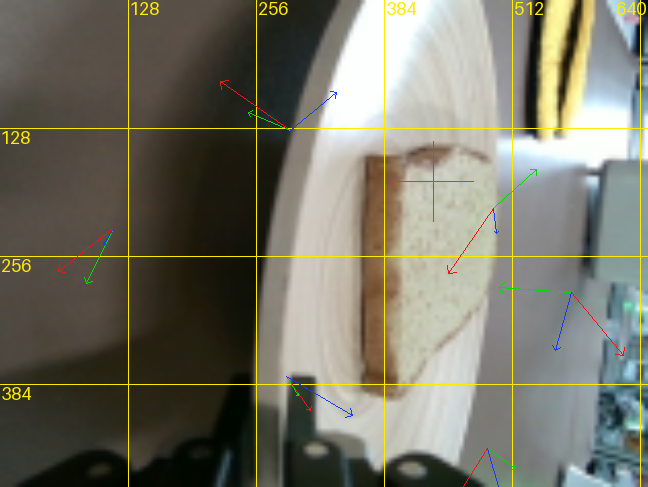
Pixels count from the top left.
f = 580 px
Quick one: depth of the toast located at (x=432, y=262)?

288 mm

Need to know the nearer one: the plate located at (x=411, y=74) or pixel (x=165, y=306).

pixel (x=165, y=306)

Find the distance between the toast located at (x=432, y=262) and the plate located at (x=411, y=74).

91 mm

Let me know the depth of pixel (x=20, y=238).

148 mm

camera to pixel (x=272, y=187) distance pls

238 mm

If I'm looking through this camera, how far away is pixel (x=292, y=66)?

239 mm

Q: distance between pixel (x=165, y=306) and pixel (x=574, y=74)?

654 mm

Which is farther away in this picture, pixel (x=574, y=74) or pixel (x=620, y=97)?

pixel (x=620, y=97)

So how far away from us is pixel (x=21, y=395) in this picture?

155 mm

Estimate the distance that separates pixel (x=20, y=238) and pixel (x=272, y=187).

109 mm

